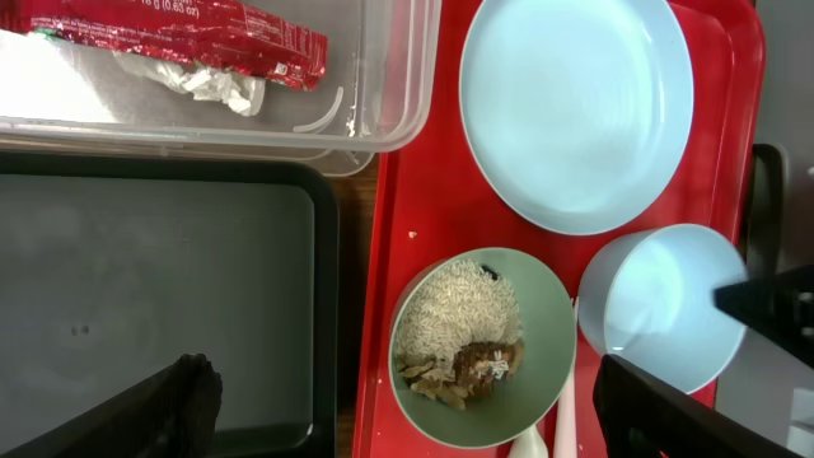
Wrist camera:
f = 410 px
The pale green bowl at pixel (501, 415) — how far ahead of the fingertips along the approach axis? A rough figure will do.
4 in
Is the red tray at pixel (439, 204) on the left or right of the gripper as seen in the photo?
right
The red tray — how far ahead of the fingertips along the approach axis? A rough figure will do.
7 in
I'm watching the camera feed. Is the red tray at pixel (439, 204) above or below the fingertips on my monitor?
above
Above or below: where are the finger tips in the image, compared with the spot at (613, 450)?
above
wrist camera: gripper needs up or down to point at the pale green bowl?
down
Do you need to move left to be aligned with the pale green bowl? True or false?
false
